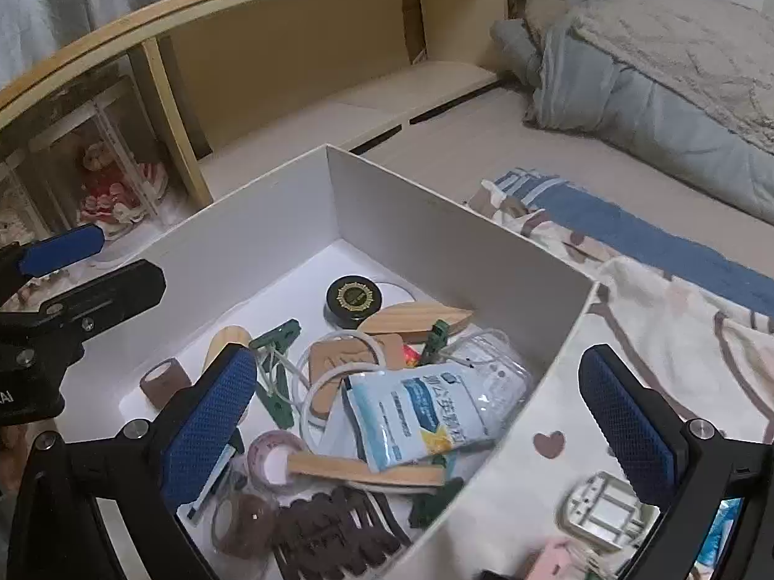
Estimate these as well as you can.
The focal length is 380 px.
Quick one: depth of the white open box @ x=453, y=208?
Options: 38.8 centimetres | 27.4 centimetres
27.4 centimetres
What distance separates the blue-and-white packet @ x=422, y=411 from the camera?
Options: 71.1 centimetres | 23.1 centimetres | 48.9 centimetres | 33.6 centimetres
23.1 centimetres
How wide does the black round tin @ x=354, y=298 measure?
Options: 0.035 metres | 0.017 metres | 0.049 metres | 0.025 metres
0.049 metres
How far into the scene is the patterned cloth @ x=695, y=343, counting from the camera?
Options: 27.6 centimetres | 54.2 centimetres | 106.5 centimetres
27.6 centimetres
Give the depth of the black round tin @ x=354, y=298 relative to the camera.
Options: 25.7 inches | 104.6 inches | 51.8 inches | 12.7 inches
12.7 inches
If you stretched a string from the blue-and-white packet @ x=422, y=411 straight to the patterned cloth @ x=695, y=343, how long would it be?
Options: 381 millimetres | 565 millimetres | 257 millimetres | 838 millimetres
257 millimetres
